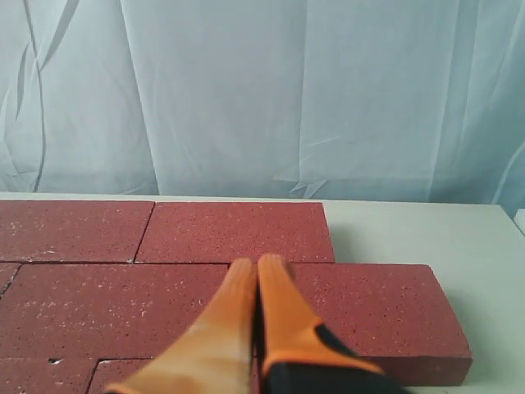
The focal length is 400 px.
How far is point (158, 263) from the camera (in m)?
0.48
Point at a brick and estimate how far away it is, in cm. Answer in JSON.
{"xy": [186, 231], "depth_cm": 52.6}
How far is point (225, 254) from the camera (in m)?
0.49
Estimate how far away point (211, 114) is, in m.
0.64
